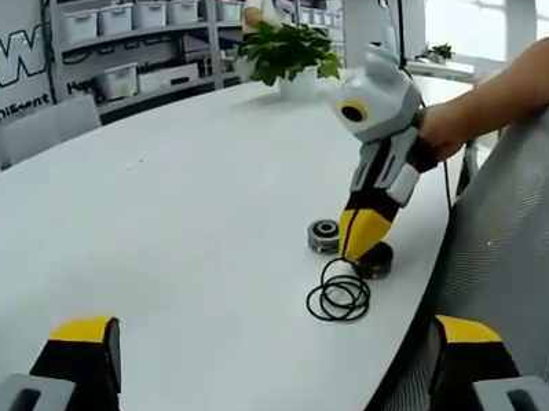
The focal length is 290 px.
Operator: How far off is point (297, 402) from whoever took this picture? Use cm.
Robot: Close to 17.1 cm.
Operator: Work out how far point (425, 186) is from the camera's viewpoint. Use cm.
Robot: Maybe 41.0 cm.
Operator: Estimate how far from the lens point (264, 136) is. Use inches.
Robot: Looks like 26.1 in.
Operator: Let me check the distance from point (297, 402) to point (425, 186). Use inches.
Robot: I get 14.4 in.
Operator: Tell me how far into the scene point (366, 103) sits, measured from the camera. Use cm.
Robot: I'd estimate 24.0 cm.
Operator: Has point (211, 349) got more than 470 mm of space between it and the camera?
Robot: nope
